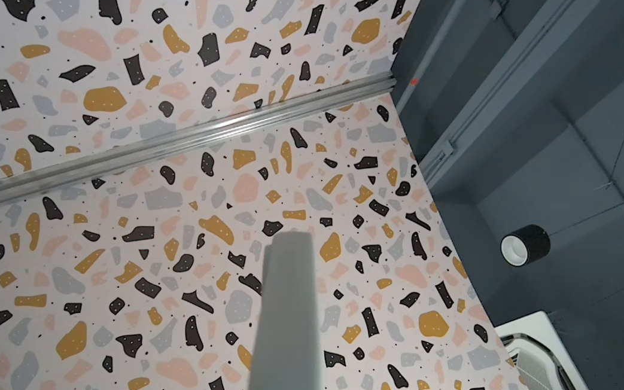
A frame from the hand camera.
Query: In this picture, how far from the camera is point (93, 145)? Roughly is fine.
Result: The camera is 71 centimeters from point (93, 145).
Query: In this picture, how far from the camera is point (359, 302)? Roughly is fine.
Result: The camera is 78 centimeters from point (359, 302).
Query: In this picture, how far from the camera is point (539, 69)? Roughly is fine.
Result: The camera is 247 centimeters from point (539, 69).
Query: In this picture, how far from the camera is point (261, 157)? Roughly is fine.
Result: The camera is 84 centimeters from point (261, 157).
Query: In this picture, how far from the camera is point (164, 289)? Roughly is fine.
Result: The camera is 68 centimeters from point (164, 289).
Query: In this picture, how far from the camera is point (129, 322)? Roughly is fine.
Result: The camera is 64 centimeters from point (129, 322).
